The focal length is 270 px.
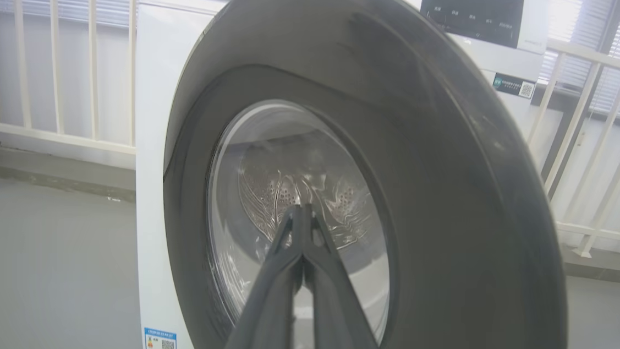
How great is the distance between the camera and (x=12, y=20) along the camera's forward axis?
1.014 metres

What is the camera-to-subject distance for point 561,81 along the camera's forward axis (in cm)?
106.4

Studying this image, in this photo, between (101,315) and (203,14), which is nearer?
(203,14)

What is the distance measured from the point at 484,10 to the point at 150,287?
711mm

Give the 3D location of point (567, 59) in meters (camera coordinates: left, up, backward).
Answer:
(-1.016, 0.452, -1.025)

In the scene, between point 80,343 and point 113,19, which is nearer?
point 80,343

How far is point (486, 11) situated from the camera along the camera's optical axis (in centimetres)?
37.1

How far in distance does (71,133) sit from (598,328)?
220.5cm

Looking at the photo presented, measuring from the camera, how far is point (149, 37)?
0.381 metres

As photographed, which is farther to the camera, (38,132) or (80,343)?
(38,132)

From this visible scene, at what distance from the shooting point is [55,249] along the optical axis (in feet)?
2.835

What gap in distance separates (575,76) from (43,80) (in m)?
2.211

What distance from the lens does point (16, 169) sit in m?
1.152

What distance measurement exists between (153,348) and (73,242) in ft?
2.006

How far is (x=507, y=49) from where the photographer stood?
0.383m

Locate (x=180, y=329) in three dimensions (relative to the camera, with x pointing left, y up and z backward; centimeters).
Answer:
(24.7, -29.6, -52.9)

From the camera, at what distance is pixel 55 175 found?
116.6cm
